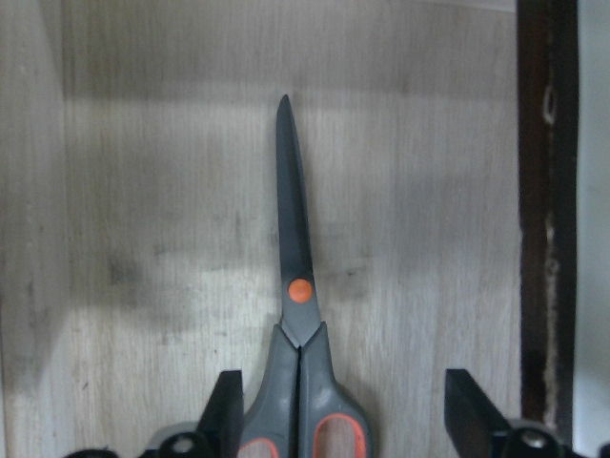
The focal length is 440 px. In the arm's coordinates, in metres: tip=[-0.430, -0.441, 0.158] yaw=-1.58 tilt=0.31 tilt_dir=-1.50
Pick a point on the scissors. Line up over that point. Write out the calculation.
Scissors: at (299, 396)
Spot straight below the gripper: (315, 358)
Gap right in the picture ≈ -0.007 m
Gap up in the picture ≈ -0.016 m
Picture right, in the arm's axes = (cos(yaw), sin(yaw)) = (cos(-1.58), sin(-1.58)) = (-0.009, -1.000)
Picture up, in the arm's axes = (-sin(yaw), cos(yaw)) = (1.000, -0.009)
Move = gap right × picture right + gap up × picture up = -0.007 × (-0.009, -1.000) + (-0.016) × (1.000, -0.009) = (-0.016, 0.007) m
Target = tip + move = (-0.430, -0.441) + (-0.016, 0.007) = (-0.446, -0.434) m
Distance to move = √((-0.016)² + 0.007²) = 0.017 m
Lined up to begin with (within 0.02 m)? 0.017 < 0.02, so yes
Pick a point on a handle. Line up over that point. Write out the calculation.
Handle: at (322, 401)
Spot straight below the gripper: (315, 358)
Gap right in the picture ≈ 0.002 m
Gap up in the picture ≈ -0.018 m
Picture right, in the arm's axes = (cos(yaw), sin(yaw)) = (cos(-1.58), sin(-1.58)) = (-0.009, -1.000)
Picture up, in the arm's axes = (-sin(yaw), cos(yaw)) = (1.000, -0.009)
Move = gap right × picture right + gap up × picture up = 0.002 × (-0.009, -1.000) + (-0.018) × (1.000, -0.009) = (-0.018, -0.002) m
Target = tip + move = (-0.430, -0.441) + (-0.018, -0.002) = (-0.448, -0.443) m
Distance to move = √((-0.018)² + (-0.002)²) = 0.018 m
Lined up to begin with (within 0.02 m)? 0.018 < 0.02, so yes
